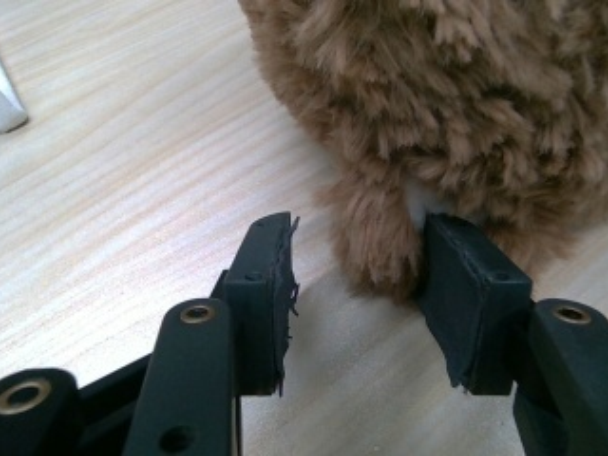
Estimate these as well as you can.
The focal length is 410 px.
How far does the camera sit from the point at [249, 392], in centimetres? 7.6 cm.
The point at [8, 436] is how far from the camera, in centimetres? 4.9 cm.
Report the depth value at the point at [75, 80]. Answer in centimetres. 18.1 cm.
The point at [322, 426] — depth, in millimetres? 97 mm.
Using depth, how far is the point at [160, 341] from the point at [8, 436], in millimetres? 20 mm.
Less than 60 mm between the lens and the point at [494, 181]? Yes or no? No.
